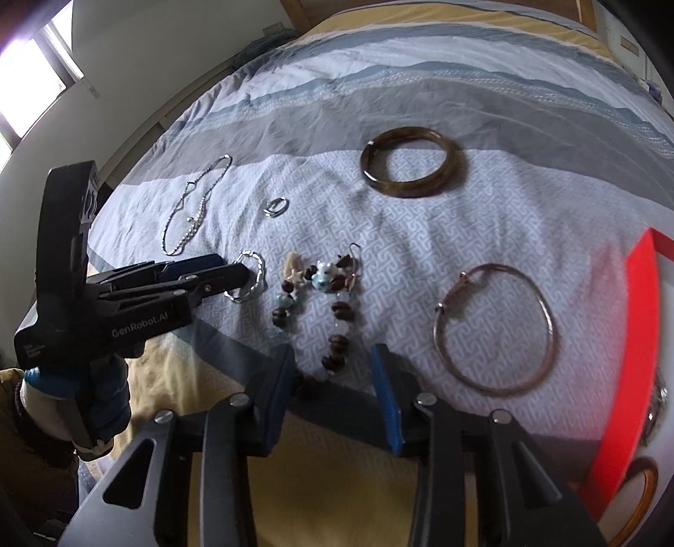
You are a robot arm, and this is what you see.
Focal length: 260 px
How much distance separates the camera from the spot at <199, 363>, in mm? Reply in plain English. In camera coordinates, the spot at <199, 363> has a depth of 161 millimetres.
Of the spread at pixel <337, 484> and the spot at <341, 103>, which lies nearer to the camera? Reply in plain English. In the depth comparison of the spread at pixel <337, 484> and the spot at <341, 103>, the closer one is the spread at pixel <337, 484>.
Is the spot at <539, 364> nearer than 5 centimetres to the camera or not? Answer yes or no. No.
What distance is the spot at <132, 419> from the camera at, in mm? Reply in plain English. From the viewpoint of this photo, the spot at <132, 419> is 155 millimetres away.
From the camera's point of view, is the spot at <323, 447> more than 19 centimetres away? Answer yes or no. No.
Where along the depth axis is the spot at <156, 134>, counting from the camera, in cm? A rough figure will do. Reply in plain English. From the viewpoint of this photo, the spot at <156, 134> is 101 centimetres away.
